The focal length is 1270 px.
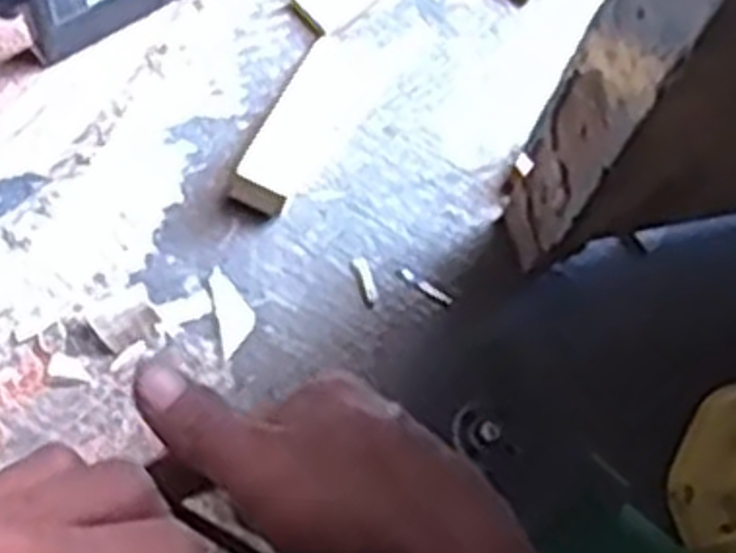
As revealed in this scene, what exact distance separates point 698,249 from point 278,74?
22.8 cm

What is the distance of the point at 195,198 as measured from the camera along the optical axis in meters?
0.629

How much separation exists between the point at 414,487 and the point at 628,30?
0.187 meters

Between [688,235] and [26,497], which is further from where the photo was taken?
[688,235]

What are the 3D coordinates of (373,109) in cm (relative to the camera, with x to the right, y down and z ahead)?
(0.3, -8.6, 65.5)

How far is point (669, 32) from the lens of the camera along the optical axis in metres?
0.434

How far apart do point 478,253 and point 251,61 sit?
15.4 centimetres

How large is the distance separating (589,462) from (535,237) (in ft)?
0.393

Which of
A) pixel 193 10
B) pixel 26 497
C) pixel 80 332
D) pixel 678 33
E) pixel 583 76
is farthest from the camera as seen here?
pixel 193 10

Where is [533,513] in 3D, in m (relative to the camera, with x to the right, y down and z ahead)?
(0.065, 0.093, 0.520)

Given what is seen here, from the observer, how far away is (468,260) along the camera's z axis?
0.632 metres

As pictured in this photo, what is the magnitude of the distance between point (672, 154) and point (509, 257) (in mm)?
146

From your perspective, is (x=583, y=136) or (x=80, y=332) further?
(x=80, y=332)

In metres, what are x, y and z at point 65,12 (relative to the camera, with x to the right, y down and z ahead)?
(-0.149, -0.130, 0.607)

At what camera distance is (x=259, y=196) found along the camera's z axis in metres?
0.615

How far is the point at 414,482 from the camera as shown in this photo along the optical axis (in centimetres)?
38.9

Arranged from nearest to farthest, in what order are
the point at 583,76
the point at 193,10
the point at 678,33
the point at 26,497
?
the point at 26,497, the point at 678,33, the point at 583,76, the point at 193,10

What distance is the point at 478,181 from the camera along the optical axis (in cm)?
64.7

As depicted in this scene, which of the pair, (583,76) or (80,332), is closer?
(583,76)

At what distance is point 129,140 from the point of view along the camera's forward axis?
2.082 feet

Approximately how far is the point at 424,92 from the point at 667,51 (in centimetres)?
23.6

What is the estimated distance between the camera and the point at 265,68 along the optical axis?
2.150 ft

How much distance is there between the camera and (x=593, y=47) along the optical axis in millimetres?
496
